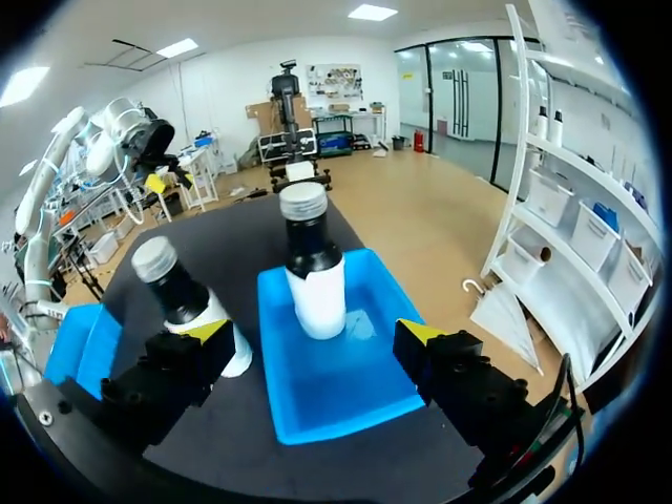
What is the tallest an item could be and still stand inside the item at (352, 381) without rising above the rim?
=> Approximately 7 cm.
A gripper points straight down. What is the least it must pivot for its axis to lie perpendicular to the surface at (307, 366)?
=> Approximately 1 degree.
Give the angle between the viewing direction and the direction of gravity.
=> Approximately 51 degrees.
